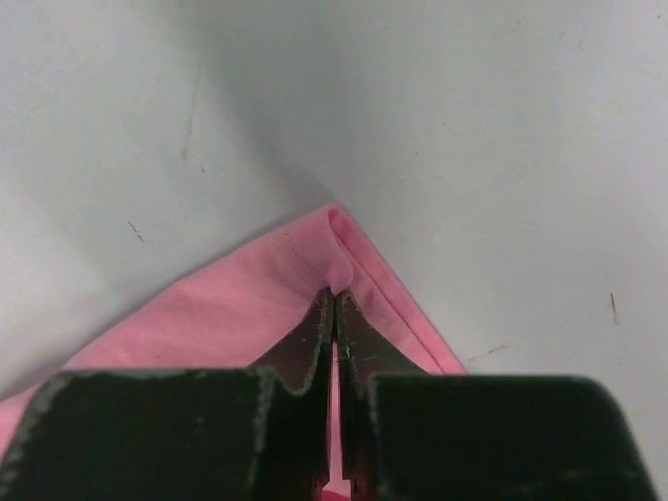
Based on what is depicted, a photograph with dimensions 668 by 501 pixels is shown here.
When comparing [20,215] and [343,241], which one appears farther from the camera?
[20,215]

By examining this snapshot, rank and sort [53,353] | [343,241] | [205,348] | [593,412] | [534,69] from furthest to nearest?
[53,353], [205,348], [343,241], [534,69], [593,412]

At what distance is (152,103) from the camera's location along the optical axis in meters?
0.137

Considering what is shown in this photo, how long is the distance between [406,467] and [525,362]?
0.459ft

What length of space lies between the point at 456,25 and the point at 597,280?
0.307ft

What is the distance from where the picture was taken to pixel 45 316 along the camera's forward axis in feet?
0.595

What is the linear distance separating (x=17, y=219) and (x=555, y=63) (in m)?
0.203

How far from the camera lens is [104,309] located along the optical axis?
0.567ft

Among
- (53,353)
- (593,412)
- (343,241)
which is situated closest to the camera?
(593,412)

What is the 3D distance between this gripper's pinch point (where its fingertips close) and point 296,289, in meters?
0.015

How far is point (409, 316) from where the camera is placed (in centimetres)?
14.8

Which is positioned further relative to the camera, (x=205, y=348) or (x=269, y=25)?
(x=205, y=348)

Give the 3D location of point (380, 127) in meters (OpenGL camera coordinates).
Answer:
(0.013, 0.040, -0.129)

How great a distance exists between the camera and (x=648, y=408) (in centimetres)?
15.1

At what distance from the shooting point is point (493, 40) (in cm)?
11.5

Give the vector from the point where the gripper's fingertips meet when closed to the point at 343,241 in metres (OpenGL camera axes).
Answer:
(0.003, 0.021, 0.008)

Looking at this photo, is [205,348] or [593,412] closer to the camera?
[593,412]

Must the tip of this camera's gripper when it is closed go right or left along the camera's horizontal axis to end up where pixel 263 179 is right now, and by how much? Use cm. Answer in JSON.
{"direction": "left", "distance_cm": 2.5}

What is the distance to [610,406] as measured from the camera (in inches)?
1.30

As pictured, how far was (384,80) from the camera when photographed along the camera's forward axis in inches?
4.86

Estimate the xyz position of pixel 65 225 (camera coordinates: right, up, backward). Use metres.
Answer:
(-0.109, 0.011, -0.161)

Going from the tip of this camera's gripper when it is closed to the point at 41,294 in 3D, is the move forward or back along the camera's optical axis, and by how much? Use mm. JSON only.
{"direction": "forward", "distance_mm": 28}

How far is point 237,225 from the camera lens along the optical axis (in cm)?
14.8

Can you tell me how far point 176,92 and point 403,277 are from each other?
0.099 m

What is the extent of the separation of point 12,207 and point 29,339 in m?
0.065

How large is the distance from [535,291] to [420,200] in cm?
5.2

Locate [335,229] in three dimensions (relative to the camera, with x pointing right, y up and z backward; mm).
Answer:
(-1, 8, -140)
